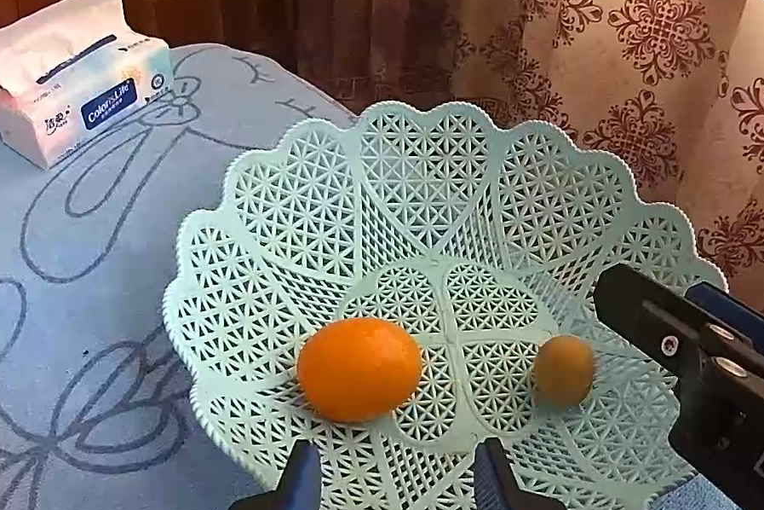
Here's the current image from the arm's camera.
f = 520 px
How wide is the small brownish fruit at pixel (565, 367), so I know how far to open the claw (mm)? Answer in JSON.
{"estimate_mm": 24}
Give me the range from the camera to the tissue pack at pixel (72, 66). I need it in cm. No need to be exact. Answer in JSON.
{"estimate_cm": 29}
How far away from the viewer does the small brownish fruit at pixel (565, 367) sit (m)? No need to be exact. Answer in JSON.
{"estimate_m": 0.19}
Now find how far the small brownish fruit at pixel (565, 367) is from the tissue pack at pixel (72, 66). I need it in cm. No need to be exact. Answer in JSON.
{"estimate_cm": 36}
